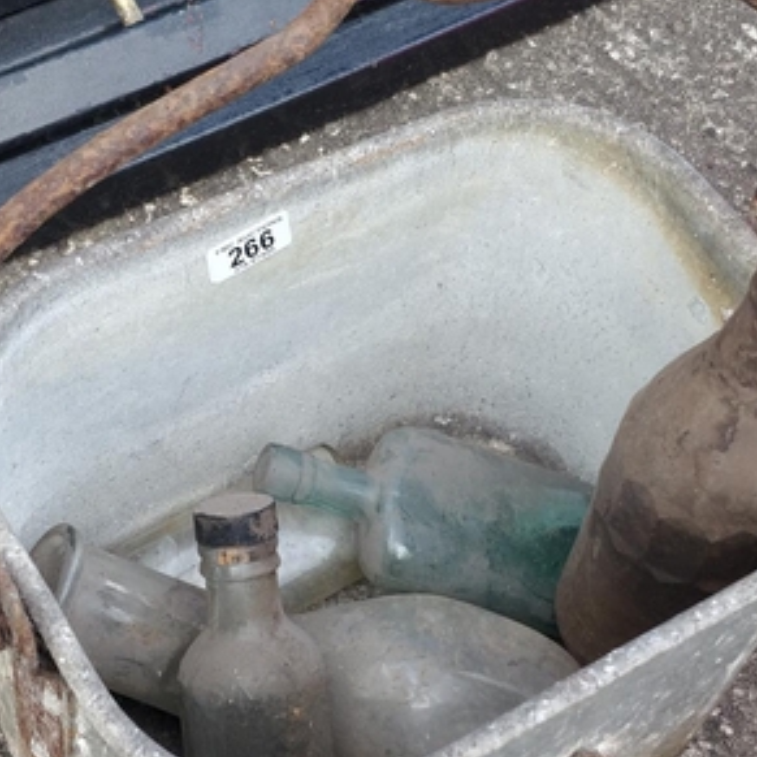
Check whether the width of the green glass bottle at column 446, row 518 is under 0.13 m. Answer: yes
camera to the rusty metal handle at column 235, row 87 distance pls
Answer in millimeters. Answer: 777
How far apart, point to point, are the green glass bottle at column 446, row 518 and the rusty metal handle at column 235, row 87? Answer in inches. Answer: 11.8
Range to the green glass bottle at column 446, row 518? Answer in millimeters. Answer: 1023
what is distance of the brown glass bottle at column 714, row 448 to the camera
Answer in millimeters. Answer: 902
